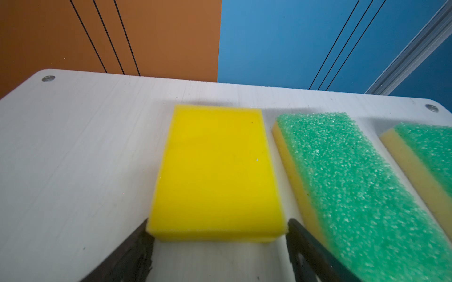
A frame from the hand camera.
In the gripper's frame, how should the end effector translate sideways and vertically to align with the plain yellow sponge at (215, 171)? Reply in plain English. You'd move 0.2 cm left and 2.9 cm up.
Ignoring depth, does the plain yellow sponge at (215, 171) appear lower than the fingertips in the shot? No.
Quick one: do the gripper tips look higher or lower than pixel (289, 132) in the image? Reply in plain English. The gripper tips are lower in the image.
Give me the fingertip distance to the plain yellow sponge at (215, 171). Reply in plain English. Something like 3.3 cm.
